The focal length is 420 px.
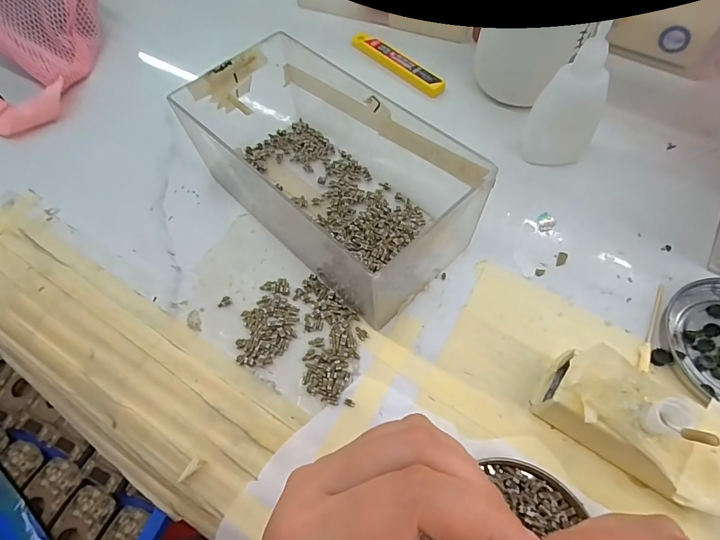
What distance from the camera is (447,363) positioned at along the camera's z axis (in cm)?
23.3

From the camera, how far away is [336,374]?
0.754 ft

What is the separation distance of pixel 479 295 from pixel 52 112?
14.70 inches

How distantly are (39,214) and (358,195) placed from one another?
0.231 m

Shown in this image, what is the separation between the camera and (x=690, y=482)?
169 millimetres

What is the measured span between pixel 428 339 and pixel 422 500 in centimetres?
12.7

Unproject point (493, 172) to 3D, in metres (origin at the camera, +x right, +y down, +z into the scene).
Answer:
(0.067, -0.049, 0.209)

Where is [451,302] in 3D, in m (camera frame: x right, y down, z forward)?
(0.055, 0.019, 0.251)

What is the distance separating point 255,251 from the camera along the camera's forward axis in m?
0.277

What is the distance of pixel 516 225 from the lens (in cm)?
27.6

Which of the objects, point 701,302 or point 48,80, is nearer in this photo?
point 701,302

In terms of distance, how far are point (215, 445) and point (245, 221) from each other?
0.146 m

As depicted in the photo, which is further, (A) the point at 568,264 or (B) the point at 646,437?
(A) the point at 568,264

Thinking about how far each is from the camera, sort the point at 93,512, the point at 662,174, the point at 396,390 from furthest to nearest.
the point at 93,512, the point at 662,174, the point at 396,390

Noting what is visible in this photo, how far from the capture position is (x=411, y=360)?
0.235 metres

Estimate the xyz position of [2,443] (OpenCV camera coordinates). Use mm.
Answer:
(-421, 205, 491)

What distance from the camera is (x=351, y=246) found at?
0.861 ft

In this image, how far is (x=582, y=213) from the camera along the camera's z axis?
27.7cm

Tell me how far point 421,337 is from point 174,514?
0.521 feet

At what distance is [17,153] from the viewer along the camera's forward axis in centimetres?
33.8

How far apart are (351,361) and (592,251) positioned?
0.166 metres

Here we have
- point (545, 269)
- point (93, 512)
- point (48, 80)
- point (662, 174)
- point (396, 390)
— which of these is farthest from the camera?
point (93, 512)
